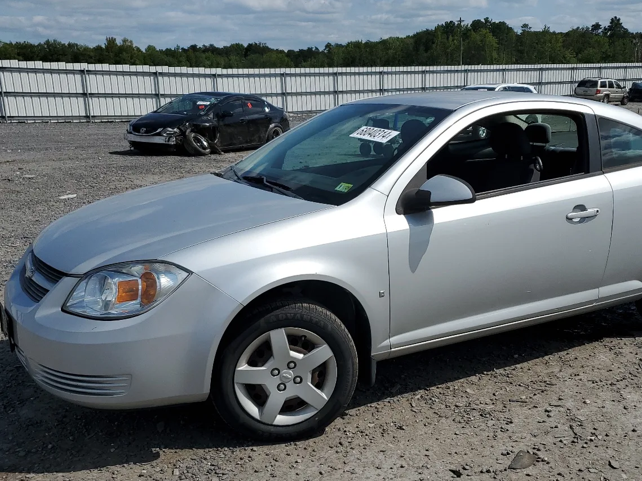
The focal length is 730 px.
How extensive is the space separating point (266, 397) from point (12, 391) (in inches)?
64.4

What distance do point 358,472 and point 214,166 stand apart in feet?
40.4

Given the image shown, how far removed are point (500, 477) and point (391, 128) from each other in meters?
2.05

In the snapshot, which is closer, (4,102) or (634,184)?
(634,184)

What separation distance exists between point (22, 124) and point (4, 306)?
83.8 feet

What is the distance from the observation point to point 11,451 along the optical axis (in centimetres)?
358

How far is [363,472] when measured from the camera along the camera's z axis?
333cm

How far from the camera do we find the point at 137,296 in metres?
3.31

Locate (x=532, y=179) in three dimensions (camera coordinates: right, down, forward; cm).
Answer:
(131, -38, 445)

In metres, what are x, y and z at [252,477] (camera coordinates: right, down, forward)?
(-0.31, 1.08, 3.30)

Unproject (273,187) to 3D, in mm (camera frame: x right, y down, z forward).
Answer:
(-269, -298, 4169)

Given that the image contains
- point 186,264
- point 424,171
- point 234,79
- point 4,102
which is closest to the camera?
point 186,264

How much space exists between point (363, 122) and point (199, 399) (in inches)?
79.8

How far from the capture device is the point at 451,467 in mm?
3337

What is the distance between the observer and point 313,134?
4.74 m

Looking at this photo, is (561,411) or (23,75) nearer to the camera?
(561,411)

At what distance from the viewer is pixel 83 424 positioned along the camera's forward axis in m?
3.83

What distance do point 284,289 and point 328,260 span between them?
0.26 meters

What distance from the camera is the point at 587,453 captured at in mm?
3417

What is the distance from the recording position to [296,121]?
29.8m

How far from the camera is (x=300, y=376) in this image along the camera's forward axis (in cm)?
352

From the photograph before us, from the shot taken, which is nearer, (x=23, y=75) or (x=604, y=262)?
(x=604, y=262)

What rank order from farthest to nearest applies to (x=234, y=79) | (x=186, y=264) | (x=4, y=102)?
(x=234, y=79), (x=4, y=102), (x=186, y=264)
